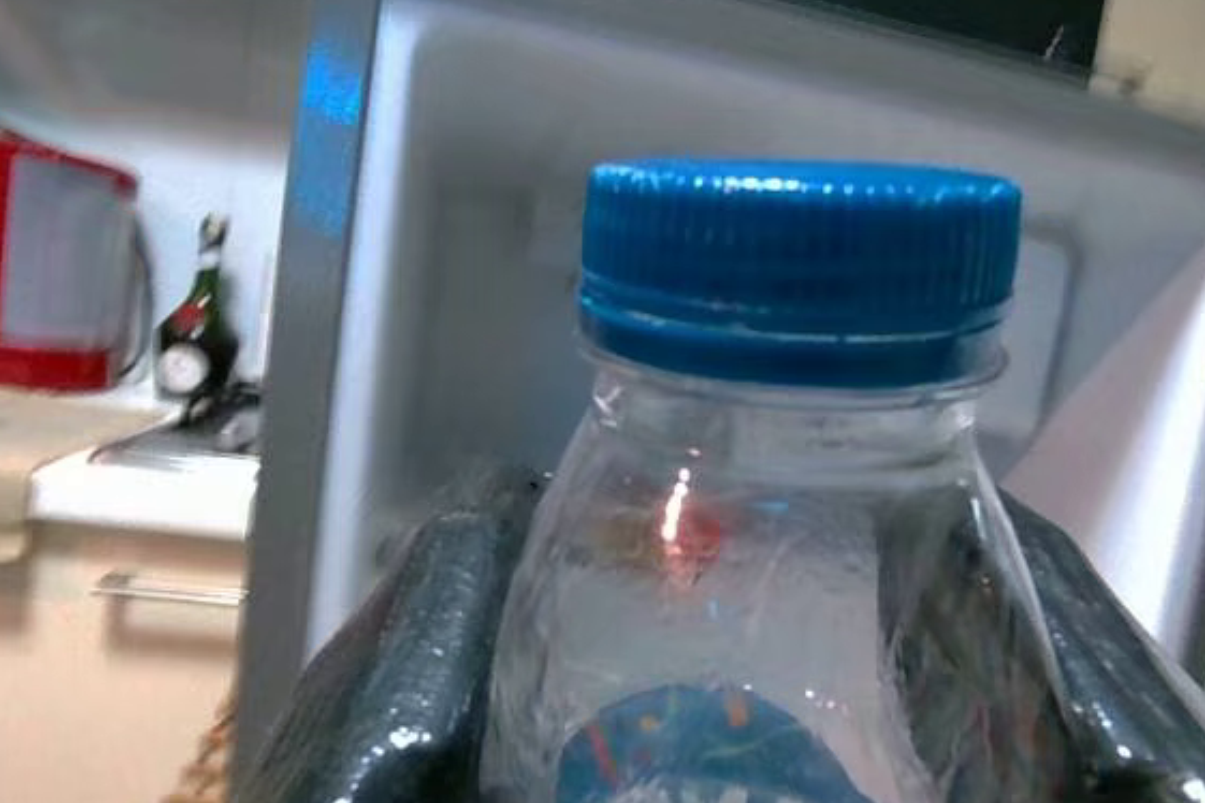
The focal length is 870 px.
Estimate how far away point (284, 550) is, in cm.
30.3
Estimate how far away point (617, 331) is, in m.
0.07
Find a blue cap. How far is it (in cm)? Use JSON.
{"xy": [810, 275], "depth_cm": 6.1}
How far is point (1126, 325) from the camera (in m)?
0.38
